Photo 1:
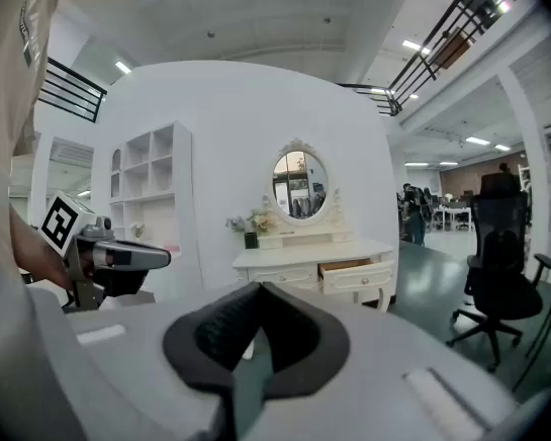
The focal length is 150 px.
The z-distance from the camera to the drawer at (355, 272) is 0.7m.
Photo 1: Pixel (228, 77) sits 1.2m from the camera.
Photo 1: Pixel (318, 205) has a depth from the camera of 1.3m.
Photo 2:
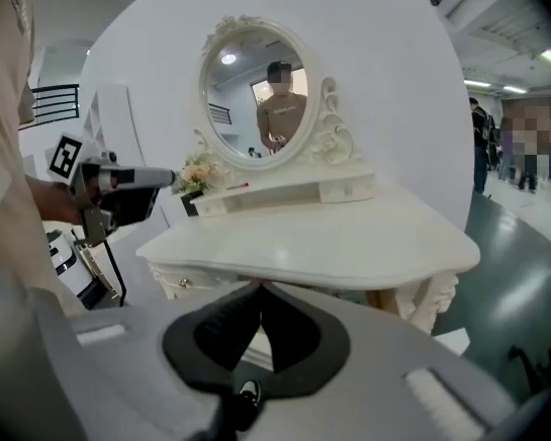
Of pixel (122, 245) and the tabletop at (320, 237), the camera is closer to the tabletop at (320, 237).
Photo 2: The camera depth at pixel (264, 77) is 0.5m.
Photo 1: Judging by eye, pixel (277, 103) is 1.2m from the camera.
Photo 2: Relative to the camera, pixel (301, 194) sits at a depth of 0.6m.
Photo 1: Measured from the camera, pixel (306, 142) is 1.2m away.
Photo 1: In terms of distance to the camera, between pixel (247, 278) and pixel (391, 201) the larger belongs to pixel (391, 201).
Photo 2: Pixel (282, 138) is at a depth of 0.6m.
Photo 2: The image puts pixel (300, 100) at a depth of 0.5m.
